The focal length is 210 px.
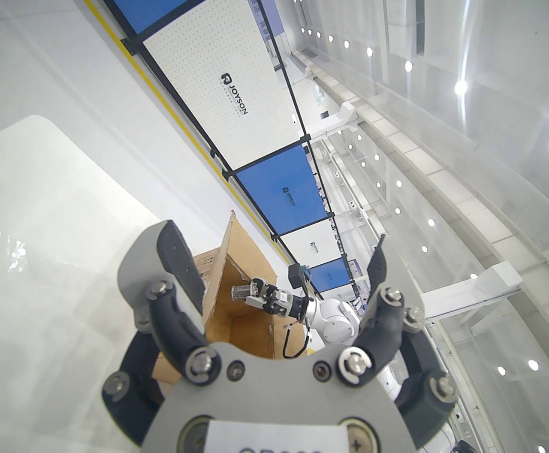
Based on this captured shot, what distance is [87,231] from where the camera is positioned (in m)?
0.373

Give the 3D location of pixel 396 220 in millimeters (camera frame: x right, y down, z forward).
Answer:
(3996, -214, 6873)

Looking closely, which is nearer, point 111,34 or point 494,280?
point 111,34

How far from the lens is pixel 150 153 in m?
1.491

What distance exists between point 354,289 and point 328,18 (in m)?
9.079

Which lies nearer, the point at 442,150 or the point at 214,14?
the point at 214,14

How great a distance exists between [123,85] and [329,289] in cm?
529.7

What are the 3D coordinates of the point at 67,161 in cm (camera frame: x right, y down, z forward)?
(-41.3, -12.6, 37.3)

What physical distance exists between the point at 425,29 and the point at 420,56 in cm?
58.3

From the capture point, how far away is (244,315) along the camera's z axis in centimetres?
66.0

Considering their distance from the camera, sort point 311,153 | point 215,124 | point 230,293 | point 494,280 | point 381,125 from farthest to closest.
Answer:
point 381,125
point 494,280
point 311,153
point 215,124
point 230,293

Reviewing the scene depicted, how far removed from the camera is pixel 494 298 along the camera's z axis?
13.323 ft

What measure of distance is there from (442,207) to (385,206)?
2.056 m

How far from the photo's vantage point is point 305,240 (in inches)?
151.95

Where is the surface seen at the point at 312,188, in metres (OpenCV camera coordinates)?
(0.502, -0.552, 3.007)

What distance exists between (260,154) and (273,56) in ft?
3.262

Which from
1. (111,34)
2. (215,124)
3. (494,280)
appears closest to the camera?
(111,34)

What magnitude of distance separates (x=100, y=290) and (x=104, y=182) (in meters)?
0.234

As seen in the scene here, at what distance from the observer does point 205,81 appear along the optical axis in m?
1.900

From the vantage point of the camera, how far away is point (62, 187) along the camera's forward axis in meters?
0.354

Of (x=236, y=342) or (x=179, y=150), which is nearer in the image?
(x=236, y=342)

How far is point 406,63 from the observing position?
4.766 meters

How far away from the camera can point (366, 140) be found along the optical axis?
6919 mm
